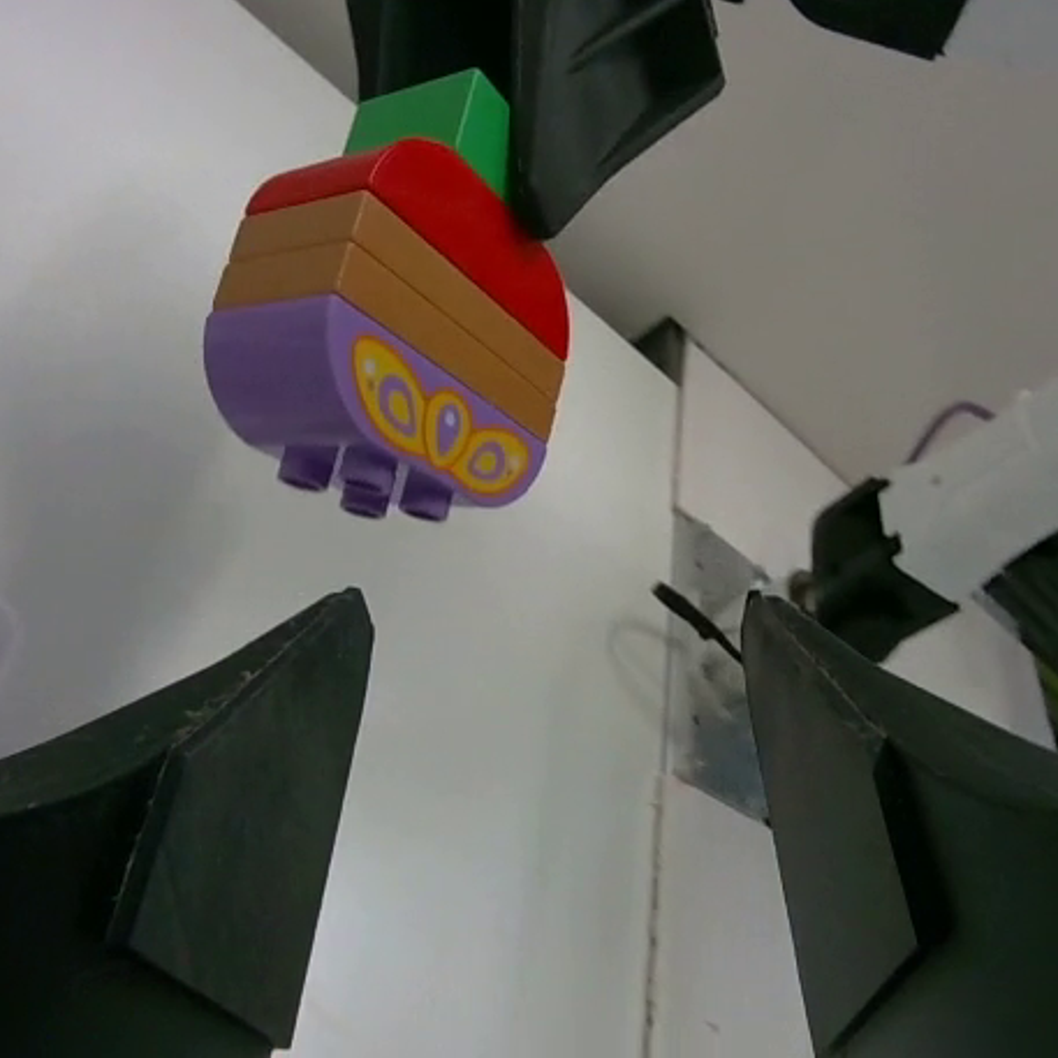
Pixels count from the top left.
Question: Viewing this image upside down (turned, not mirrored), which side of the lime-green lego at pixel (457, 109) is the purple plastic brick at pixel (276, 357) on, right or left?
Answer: right

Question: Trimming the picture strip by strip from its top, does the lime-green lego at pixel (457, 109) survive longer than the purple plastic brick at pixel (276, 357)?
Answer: no

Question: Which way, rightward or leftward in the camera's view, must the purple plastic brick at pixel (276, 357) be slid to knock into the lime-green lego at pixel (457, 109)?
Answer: rightward

